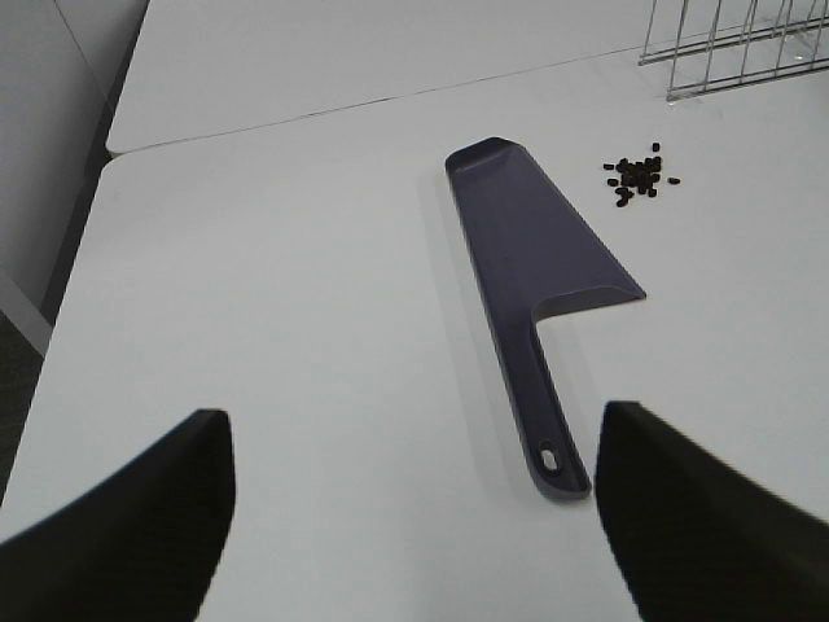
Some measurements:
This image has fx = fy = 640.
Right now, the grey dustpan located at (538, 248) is 38.0 cm from the gripper tips.
